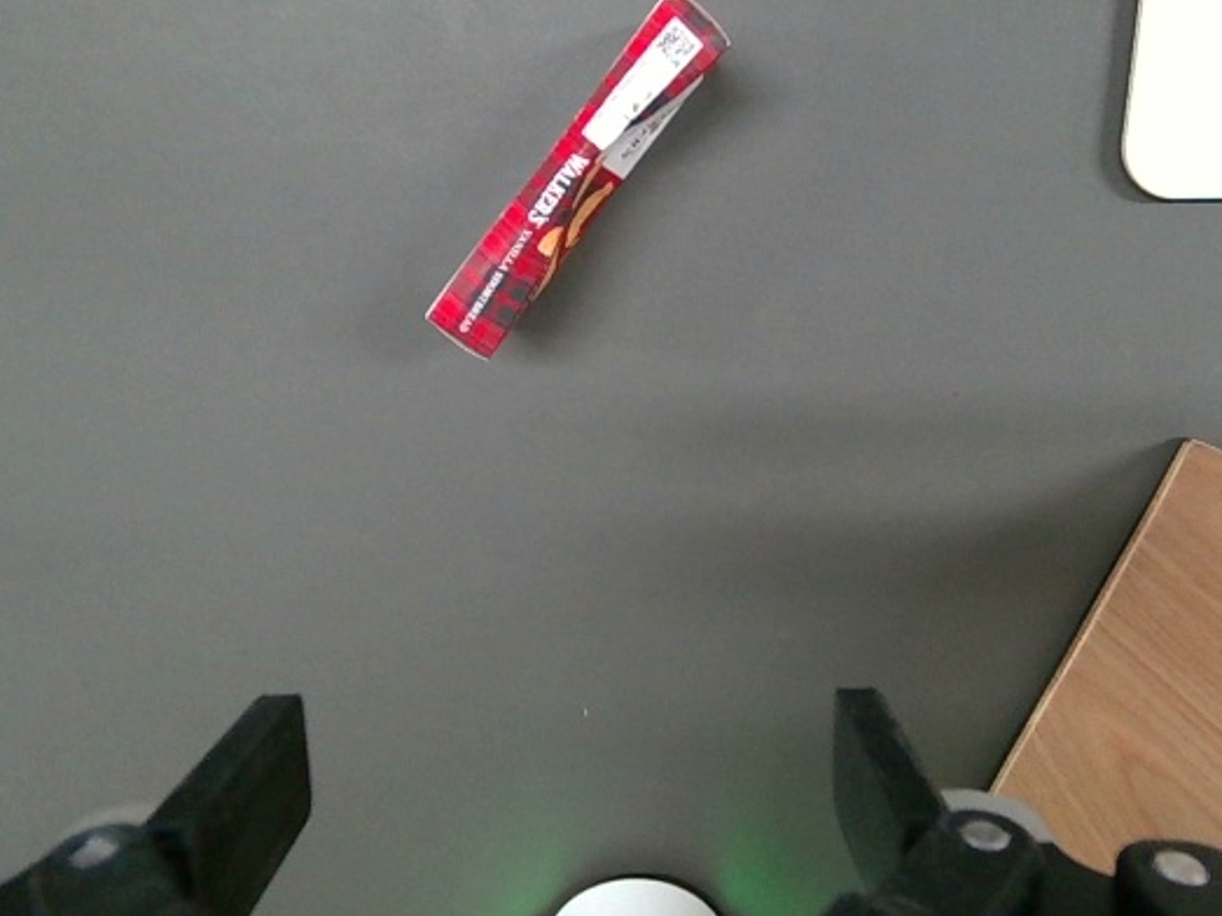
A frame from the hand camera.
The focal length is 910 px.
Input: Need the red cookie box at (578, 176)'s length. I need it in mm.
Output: about 213 mm
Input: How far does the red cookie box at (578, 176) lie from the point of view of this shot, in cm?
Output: about 46.4 cm
